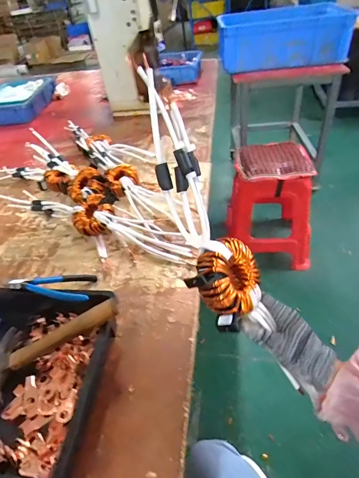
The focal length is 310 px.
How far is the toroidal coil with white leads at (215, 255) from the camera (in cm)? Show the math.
Edges: (143, 53), (232, 325)
True size: about 34.4 cm
Apparent size = sqrt((232 - 143)^2 + (325 - 53)^2) = 286 px
Distance from the camera = focal length * true size / apparent size = 310 * 34.4 / 286 = 37.3 cm
